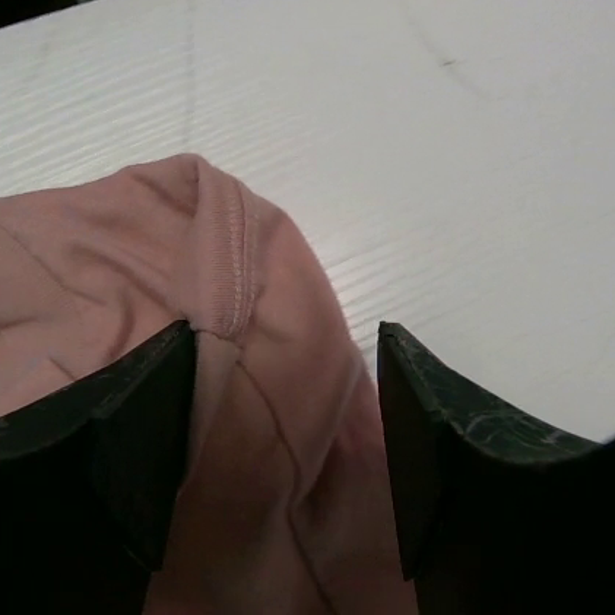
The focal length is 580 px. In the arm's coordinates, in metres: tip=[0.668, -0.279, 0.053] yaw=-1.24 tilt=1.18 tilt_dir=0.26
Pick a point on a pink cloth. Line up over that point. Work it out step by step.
Pink cloth: pixel (16, 300)
Where the gripper would land: (279, 342)
Error right in the picture ~ -0.073 m
Error up in the picture ~ 0.010 m
Picture right, in the arm's axes = (cos(yaw), sin(yaw)) = (cos(-1.24), sin(-1.24)) = (0.325, -0.946)
Picture up, in the arm's axes = (-sin(yaw), cos(yaw)) = (0.946, 0.325)
Move = error right * picture right + error up * picture up = -0.073 * (0.325, -0.946) + 0.010 * (0.946, 0.325) = (-0.014, 0.072) m
New position = tip + move = (0.668, -0.279) + (-0.014, 0.072) = (0.654, -0.207) m
Length of the move = sqrt((-0.014)**2 + 0.072**2) = 0.073 m
Already lined up (within 0.02 m)? 0.073 >= 0.02, so no
